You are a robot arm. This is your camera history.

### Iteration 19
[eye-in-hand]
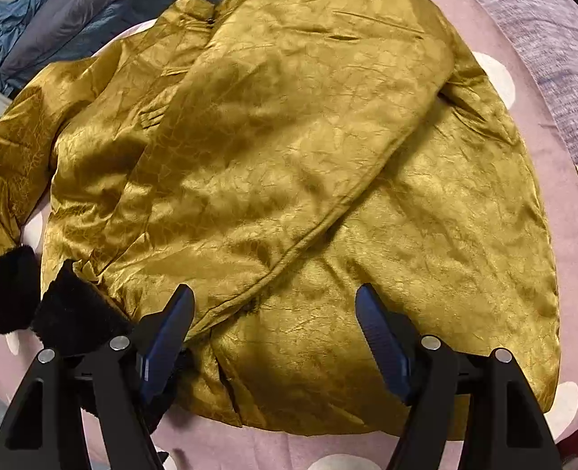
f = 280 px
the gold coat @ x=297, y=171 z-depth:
15.4 cm.

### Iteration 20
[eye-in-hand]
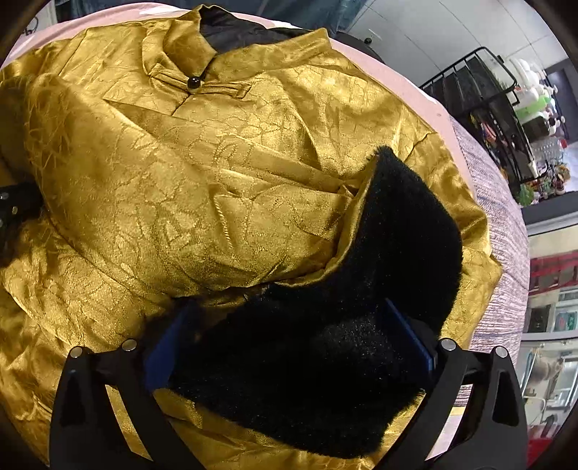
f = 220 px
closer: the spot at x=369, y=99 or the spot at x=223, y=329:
The spot at x=223, y=329.
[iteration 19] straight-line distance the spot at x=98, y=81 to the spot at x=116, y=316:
29.5 cm.
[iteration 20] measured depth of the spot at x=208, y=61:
11.7 cm.
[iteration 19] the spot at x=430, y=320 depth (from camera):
13.7 cm.
